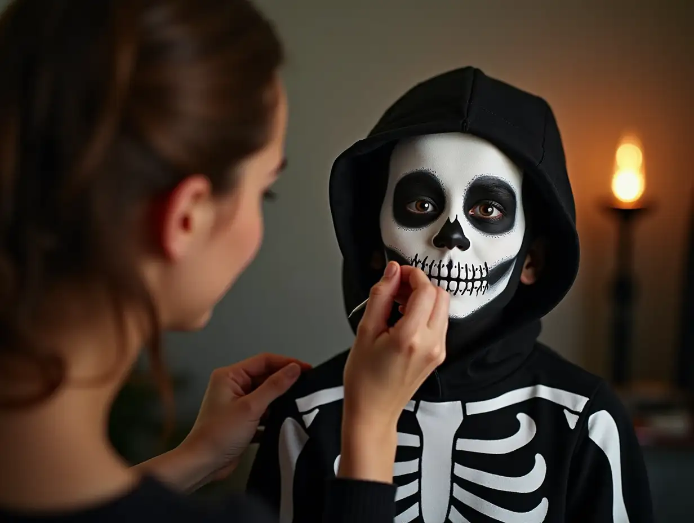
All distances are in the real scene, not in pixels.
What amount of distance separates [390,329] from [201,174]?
0.90 feet

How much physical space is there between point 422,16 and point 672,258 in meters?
1.01

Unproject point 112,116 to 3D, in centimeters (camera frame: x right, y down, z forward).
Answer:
(-15, -10, 49)

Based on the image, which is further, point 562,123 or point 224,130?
point 562,123

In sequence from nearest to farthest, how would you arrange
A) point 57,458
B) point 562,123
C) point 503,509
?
point 57,458, point 503,509, point 562,123

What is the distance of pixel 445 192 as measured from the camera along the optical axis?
3.06 ft

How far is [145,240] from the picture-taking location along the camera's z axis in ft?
1.77

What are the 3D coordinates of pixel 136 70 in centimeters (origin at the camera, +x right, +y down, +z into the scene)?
(-14, -13, 50)

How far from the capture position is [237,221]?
1.92 ft

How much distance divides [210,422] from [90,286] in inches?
17.6

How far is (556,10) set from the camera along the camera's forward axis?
2092 mm

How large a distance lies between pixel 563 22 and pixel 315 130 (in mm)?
769

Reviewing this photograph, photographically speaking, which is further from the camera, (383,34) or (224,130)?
(383,34)

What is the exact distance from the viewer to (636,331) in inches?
87.0

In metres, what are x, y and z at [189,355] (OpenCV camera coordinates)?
(-0.50, 0.30, 2.33)

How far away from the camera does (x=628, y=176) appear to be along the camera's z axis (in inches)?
79.1

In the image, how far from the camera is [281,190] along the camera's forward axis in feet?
7.30

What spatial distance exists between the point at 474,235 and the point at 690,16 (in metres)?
1.55

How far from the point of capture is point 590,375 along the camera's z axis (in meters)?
0.96

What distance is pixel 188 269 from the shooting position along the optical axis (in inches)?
22.5

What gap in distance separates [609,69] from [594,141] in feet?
0.67

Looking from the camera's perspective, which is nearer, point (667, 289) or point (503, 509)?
point (503, 509)

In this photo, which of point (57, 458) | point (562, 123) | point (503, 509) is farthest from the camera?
point (562, 123)
